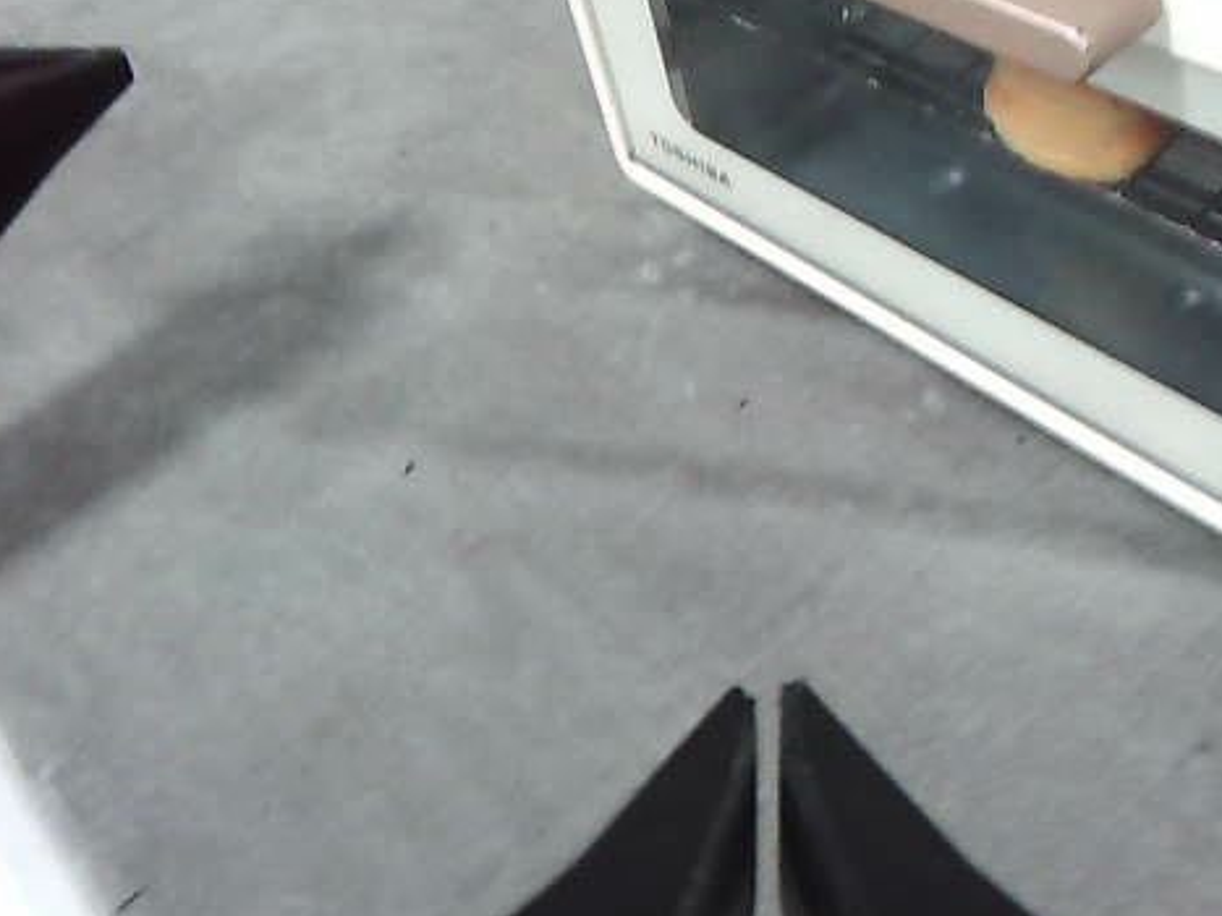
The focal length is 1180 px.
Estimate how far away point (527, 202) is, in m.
0.50
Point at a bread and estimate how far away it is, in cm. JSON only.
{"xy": [1068, 129], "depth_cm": 31.6}
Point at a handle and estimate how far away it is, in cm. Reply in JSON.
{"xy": [1045, 11], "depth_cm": 23.0}
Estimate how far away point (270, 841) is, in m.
0.35
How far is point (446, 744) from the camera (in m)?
0.36
